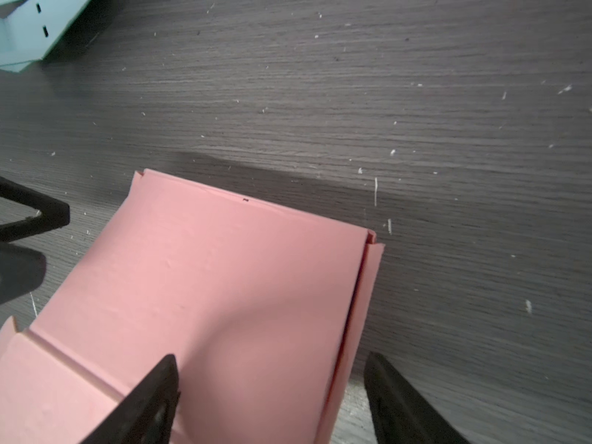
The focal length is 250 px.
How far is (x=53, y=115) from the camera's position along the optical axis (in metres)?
0.253

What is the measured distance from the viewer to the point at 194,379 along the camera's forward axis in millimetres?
98

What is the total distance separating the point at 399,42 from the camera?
165 millimetres

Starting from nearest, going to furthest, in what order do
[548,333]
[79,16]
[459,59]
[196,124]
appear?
[548,333] → [459,59] → [196,124] → [79,16]

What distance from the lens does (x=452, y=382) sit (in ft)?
0.460

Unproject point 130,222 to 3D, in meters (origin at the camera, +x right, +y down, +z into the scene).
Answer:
(-0.093, 0.001, 0.133)

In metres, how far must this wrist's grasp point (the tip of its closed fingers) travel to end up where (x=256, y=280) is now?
0.033

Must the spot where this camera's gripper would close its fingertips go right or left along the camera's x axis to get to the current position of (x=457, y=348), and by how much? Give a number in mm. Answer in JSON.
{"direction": "right", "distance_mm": 94}

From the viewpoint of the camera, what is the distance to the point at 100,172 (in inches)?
8.85

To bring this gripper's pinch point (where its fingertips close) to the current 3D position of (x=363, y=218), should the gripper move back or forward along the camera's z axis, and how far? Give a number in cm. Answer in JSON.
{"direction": "forward", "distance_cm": 6.5}

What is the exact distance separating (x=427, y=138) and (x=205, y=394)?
0.169 meters

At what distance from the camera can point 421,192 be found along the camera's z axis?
15.3 centimetres

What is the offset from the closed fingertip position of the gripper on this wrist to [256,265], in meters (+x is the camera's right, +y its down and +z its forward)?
(-0.011, -0.033, 0.018)

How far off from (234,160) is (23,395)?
0.164m

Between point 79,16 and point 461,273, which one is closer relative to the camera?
point 461,273

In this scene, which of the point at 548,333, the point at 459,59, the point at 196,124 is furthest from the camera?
the point at 196,124

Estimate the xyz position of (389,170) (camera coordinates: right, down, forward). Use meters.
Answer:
(0.056, -0.030, 0.159)

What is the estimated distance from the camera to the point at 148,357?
0.339 feet

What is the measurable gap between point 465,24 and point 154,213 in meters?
0.208

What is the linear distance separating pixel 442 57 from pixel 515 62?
0.036m

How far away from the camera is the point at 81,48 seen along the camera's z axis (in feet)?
0.820

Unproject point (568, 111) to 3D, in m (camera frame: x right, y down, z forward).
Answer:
(0.139, -0.053, 0.140)

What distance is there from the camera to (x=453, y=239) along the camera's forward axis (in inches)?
5.77

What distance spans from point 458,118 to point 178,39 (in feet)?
0.753

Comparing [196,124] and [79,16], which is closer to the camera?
[196,124]

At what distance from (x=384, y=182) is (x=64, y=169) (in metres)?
0.307

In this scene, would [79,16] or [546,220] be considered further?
[79,16]
